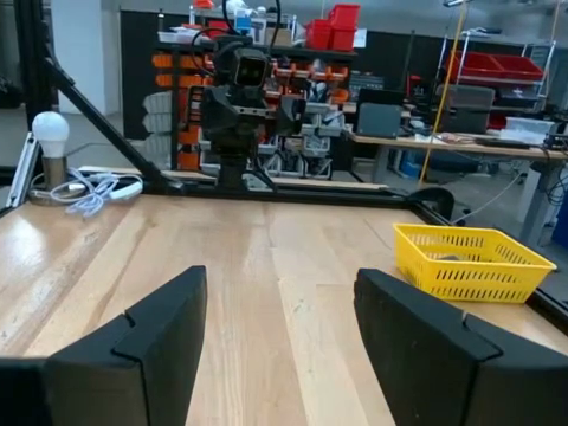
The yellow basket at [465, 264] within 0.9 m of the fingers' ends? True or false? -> true
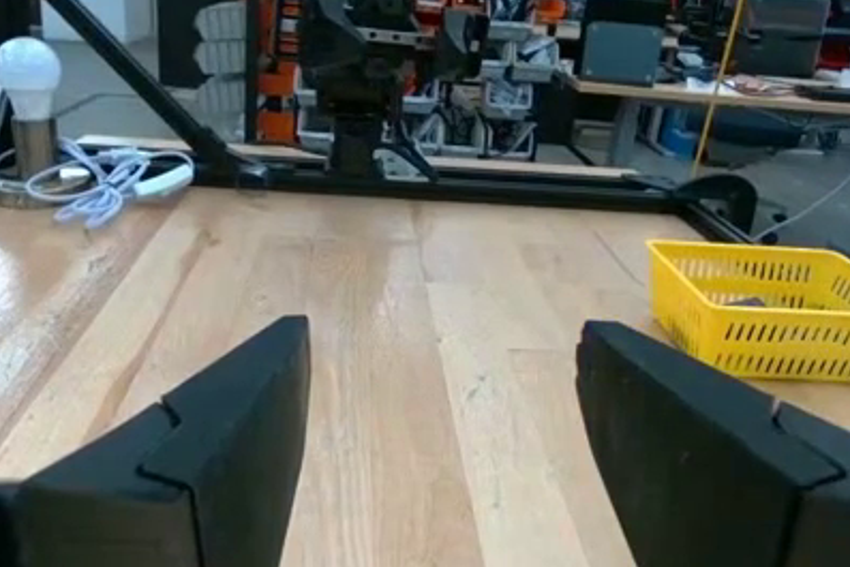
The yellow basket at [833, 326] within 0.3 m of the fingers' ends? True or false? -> false
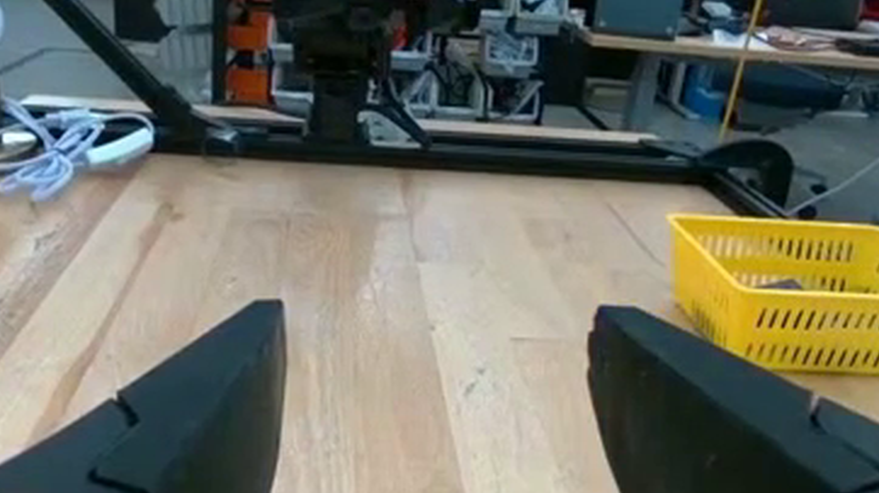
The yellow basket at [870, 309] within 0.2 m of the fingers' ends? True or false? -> false
